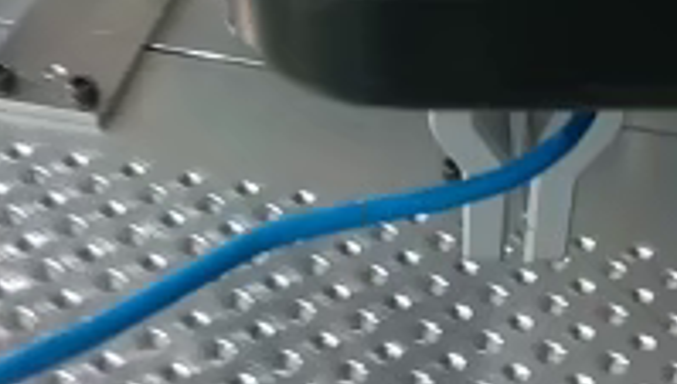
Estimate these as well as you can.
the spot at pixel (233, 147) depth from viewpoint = 0.381 m.
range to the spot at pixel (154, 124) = 0.388 m.
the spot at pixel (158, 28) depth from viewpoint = 0.429 m.
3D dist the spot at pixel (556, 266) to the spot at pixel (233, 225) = 0.110 m.
